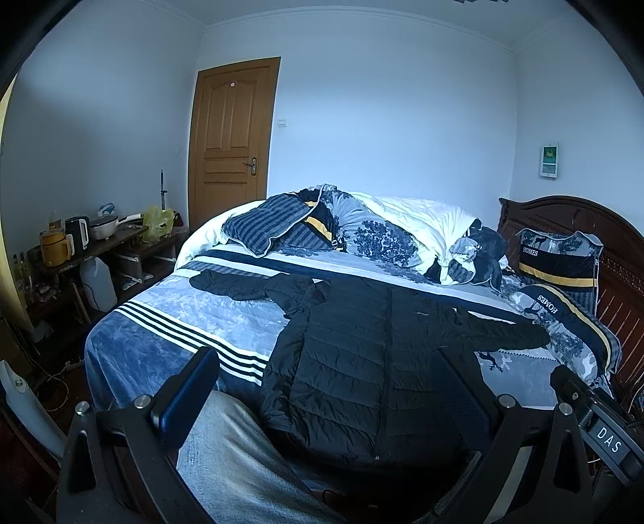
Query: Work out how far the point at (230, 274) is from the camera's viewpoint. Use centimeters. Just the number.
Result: 89.1
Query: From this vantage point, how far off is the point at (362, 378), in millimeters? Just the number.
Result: 498
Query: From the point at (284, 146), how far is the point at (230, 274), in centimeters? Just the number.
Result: 167.3
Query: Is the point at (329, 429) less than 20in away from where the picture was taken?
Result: yep
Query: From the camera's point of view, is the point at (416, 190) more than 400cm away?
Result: nope
